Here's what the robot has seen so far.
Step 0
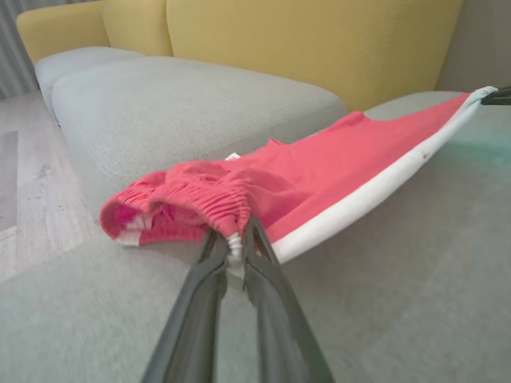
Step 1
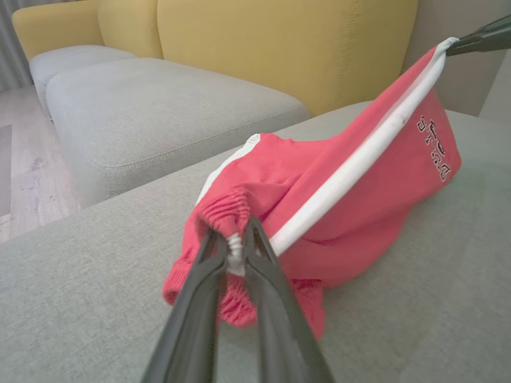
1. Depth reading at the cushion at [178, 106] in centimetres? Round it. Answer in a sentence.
The cushion at [178, 106] has a depth from the camera of 59cm.
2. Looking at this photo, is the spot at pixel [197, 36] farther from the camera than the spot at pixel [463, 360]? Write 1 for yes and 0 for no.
1
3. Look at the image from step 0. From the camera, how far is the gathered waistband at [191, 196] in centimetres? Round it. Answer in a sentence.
The gathered waistband at [191, 196] is at a depth of 12cm.
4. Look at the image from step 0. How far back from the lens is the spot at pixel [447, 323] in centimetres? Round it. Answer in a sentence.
The scene depth at the spot at pixel [447, 323] is 13cm.
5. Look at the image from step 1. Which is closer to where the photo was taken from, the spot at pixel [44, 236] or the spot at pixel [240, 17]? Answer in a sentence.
Between the spot at pixel [44, 236] and the spot at pixel [240, 17], the lens is nearest to the spot at pixel [44, 236].
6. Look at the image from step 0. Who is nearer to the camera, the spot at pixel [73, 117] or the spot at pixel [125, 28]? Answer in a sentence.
Depth-wise, of the spot at pixel [73, 117] and the spot at pixel [125, 28], the nearer is the spot at pixel [73, 117].
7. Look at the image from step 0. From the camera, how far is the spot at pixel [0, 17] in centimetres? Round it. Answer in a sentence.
From the lens, the spot at pixel [0, 17] is about 212cm away.
